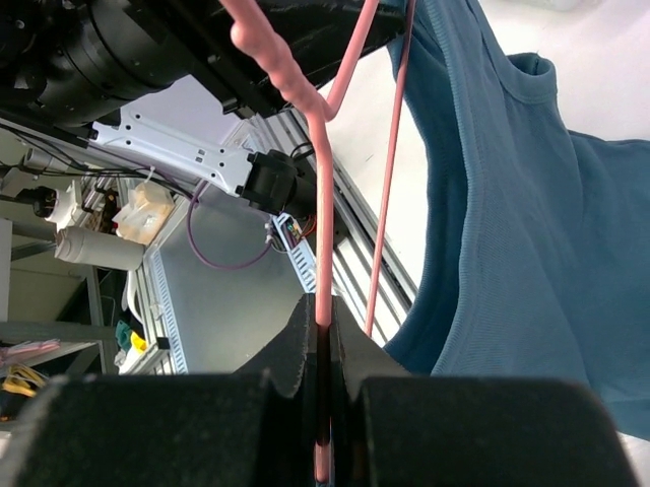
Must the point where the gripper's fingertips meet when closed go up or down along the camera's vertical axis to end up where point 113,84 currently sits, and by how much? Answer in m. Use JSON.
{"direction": "up", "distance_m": 0.106}

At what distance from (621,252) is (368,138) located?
37.7 cm

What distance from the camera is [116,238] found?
0.973 meters

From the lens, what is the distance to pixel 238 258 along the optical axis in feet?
2.508

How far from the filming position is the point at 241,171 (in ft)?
1.785

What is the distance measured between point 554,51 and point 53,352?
8.031 feet

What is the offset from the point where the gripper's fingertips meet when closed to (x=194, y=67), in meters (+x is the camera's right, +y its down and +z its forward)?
(-0.063, -0.107, 0.042)

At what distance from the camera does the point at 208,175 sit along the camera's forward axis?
535 millimetres

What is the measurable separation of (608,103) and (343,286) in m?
0.391

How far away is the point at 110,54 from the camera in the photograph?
19.5 cm

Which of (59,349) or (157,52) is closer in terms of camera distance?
(157,52)

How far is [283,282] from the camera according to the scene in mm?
673

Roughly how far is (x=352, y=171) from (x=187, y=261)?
17.87 inches

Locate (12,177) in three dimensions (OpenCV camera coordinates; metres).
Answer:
(-0.605, -0.136, 0.752)

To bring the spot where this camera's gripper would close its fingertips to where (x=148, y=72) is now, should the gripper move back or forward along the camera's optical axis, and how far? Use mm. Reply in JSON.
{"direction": "forward", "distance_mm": 53}

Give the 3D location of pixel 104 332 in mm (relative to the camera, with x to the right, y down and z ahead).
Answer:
(-1321, 496, 2316)

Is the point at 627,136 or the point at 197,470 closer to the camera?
the point at 197,470

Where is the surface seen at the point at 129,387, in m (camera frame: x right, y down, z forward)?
(-0.017, 0.012, 0.033)

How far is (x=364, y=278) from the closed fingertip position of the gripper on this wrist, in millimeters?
430

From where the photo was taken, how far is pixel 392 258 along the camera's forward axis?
0.553 m

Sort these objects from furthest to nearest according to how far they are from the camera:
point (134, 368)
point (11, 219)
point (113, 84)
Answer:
point (11, 219), point (134, 368), point (113, 84)

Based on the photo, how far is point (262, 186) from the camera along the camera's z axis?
55.4cm

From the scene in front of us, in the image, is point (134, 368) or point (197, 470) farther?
point (134, 368)

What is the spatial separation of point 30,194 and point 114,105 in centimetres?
138.9

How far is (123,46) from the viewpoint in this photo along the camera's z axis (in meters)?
0.191

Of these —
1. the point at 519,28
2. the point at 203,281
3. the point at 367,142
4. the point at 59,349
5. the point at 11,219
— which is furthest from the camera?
the point at 11,219

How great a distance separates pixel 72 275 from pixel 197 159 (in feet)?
9.748
